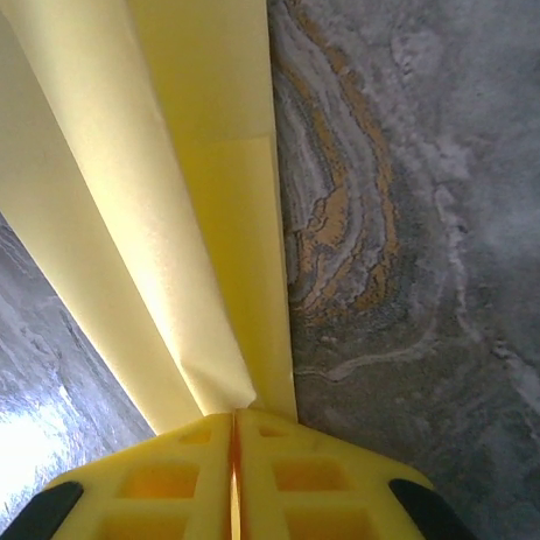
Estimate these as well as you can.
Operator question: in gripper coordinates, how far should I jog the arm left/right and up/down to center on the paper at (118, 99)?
Left by 2 cm, then up by 6 cm.
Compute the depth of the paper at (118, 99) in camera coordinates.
Approximately 9 cm.
